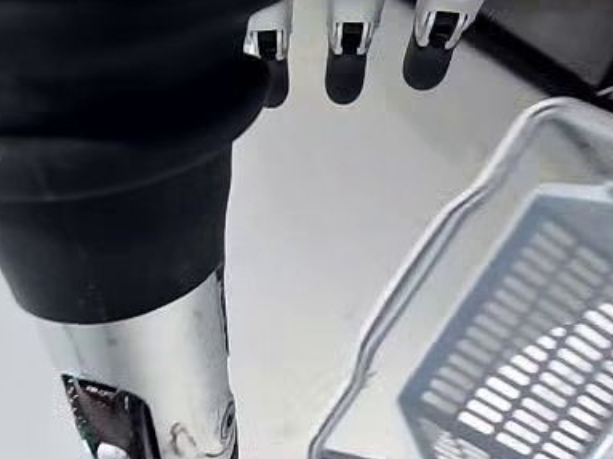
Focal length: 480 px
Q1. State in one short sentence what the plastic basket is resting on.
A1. The plastic basket is on a pale, light-coloured surface.

Q2. What's the depth to the spot at (114, 288), in mm?
A2. 71 mm

Q3. Estimate depth: the basket at (604, 351). Measure in mm.
A3. 446 mm

Q4. whats closer to the camera the spot at (36, 251) or the spot at (340, 45)
A4. the spot at (36, 251)

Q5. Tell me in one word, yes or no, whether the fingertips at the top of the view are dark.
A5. Yes

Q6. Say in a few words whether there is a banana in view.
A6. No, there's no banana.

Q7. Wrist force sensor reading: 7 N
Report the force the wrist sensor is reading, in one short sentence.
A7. The wrist force sensor reads 7 N.

